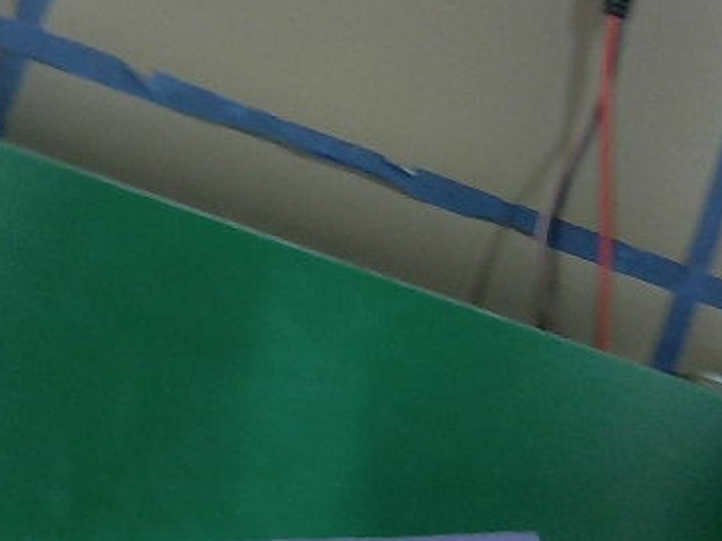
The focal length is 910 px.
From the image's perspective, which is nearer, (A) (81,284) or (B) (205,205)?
(A) (81,284)

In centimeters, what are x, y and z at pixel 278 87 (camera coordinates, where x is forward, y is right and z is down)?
(29.4, -2.7, -5.8)

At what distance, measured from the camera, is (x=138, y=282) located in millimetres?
217

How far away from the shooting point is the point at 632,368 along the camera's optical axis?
0.784ft

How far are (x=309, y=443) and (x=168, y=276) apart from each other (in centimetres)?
5.4

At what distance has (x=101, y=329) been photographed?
21.5 cm

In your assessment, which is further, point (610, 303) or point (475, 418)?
point (610, 303)

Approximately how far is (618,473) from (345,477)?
7.2 centimetres

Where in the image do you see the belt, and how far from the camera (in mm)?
[52,447], 212 mm

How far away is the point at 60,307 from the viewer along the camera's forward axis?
21.4 cm

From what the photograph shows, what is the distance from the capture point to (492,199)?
0.307 meters

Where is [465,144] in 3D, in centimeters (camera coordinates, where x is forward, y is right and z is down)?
(30.5, 3.4, -4.1)

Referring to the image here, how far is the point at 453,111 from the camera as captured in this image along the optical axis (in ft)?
1.000

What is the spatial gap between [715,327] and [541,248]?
0.067m

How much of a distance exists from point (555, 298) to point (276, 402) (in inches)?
4.90

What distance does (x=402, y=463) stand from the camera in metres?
0.229

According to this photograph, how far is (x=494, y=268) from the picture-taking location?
0.307 meters

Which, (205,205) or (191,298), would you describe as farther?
(205,205)
